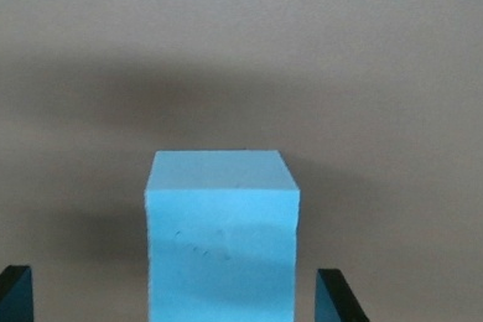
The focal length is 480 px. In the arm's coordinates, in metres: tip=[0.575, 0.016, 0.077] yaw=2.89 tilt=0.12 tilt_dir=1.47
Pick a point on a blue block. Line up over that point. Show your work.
Blue block: pixel (222, 207)
Spot straight below the gripper: (178, 235)
Error right in the picture ~ 0.018 m
Error up in the picture ~ 0.011 m
Picture right, in the arm's axes = (cos(yaw), sin(yaw)) = (cos(2.89), sin(2.89)) = (-0.969, 0.249)
Picture up, in the arm's axes = (-sin(yaw), cos(yaw)) = (-0.249, -0.969)
Move = error right * picture right + error up * picture up = 0.018 * (-0.969, 0.249) + 0.011 * (-0.249, -0.969) = (-0.020, -0.006) m
Goal = tip + move = (0.575, 0.016) + (-0.020, -0.006) = (0.555, 0.010) m
Distance to move = sqrt((-0.020)**2 + (-0.006)**2) = 0.021 m
Lined up to begin with (within 0.02 m)? 0.021 >= 0.02, so no
